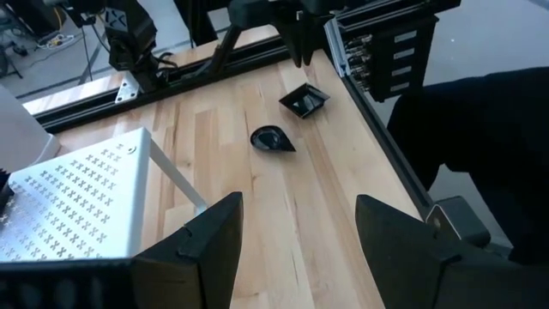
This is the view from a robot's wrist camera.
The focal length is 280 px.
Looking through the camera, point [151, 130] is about 527 millimeters away.
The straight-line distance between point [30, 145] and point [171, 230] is 353 millimeters.
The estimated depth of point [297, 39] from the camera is 386 millimeters.
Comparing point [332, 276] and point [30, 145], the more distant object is point [30, 145].
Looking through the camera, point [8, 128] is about 465 millimeters away.
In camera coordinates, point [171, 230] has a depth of 376 millimeters.
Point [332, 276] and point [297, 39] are 306 millimeters apart.
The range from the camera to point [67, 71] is 3006 millimeters.
